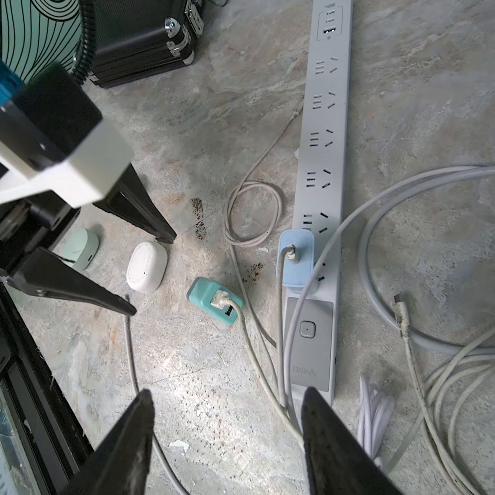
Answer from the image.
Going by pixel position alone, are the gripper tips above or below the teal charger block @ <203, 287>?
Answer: The gripper tips appear below the teal charger block @ <203, 287> in the shot.
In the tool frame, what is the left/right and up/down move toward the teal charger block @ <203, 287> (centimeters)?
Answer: In the gripper's frame, pointing the fingers straight at the teal charger block @ <203, 287> calls for a shift of 2 cm to the left and 8 cm down.
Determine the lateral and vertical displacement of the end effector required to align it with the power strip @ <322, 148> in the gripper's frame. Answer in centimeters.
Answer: In the tool frame, pointing the fingers straight at the power strip @ <322, 148> calls for a shift of 10 cm to the right and 4 cm up.
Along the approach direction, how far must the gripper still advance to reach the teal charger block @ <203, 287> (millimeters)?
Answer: In the gripper's forward direction, the gap from the tips to the teal charger block @ <203, 287> measures 175 mm.
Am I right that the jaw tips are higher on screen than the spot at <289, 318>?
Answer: No.
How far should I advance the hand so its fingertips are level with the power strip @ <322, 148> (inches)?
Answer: The forward distance from the fingertips along the tool axis to the power strip @ <322, 148> is 9 in.
